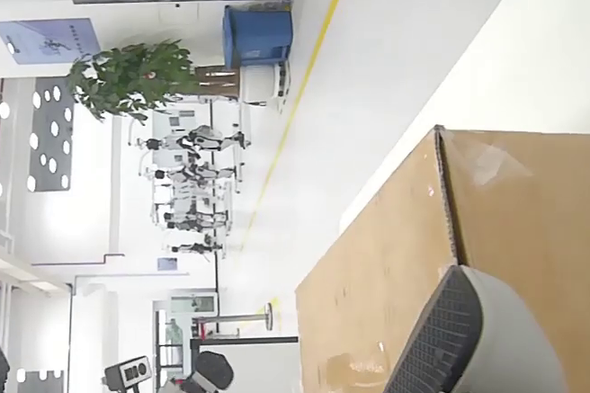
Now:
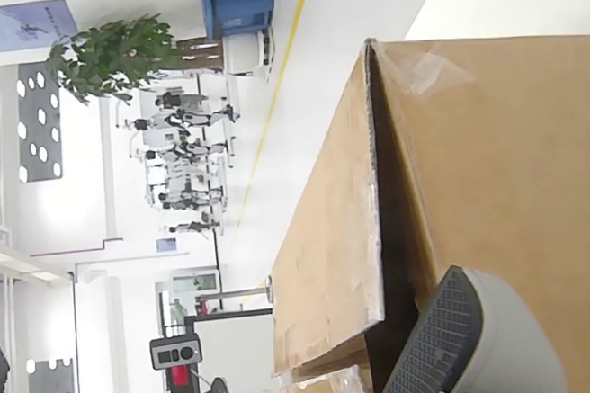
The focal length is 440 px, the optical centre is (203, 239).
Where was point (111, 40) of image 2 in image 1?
[131, 62]
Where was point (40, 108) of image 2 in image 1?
[53, 120]
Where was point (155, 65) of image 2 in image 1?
[172, 88]
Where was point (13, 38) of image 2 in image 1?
[35, 51]
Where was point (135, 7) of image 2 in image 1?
[157, 32]
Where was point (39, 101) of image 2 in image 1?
[53, 113]
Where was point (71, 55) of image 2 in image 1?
[91, 72]
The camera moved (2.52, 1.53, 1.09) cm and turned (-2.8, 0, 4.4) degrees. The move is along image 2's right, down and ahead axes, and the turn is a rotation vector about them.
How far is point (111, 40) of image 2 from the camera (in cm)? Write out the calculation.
In image 1: (131, 62)
Lens distortion: small
Corrected for the turn = (131, 62) rotated by (2.8, 0, -4.4) degrees = (115, 43)
Shift in x = 115 − 111 = 4 px, too small to triangulate
Depth by eye ≈ 322.7 cm
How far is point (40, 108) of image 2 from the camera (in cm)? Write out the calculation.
In image 1: (53, 120)
Lens distortion: small
Corrected for the turn = (53, 120) rotated by (2.8, 0, -4.4) degrees = (41, 109)
Shift in x = 41 − 40 = 1 px, too small to triangulate
Depth by eye ≈ 808.3 cm
